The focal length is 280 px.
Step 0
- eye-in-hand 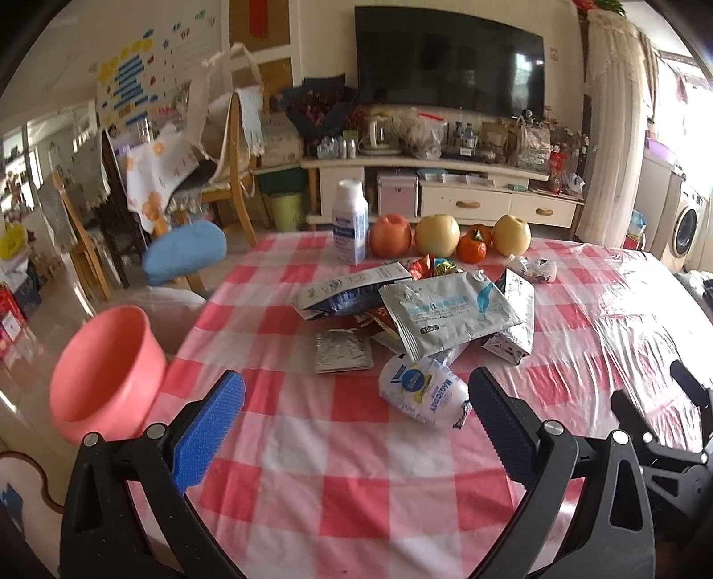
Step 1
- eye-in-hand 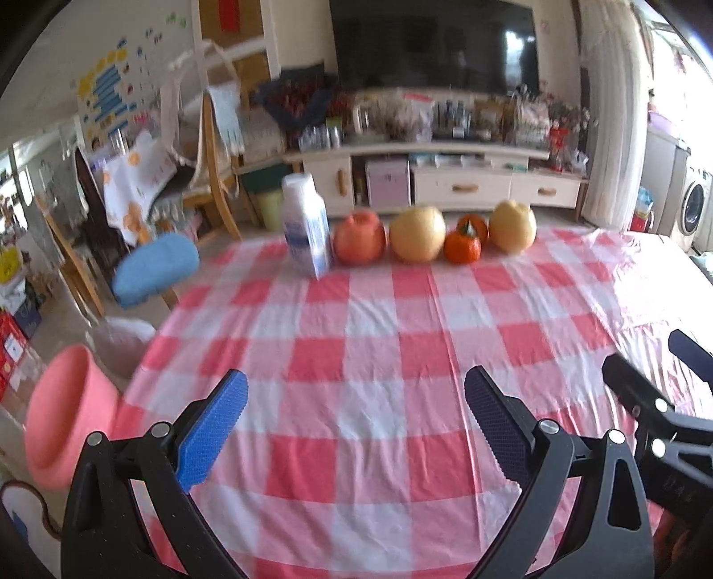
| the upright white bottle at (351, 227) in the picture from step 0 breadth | 6 cm. |
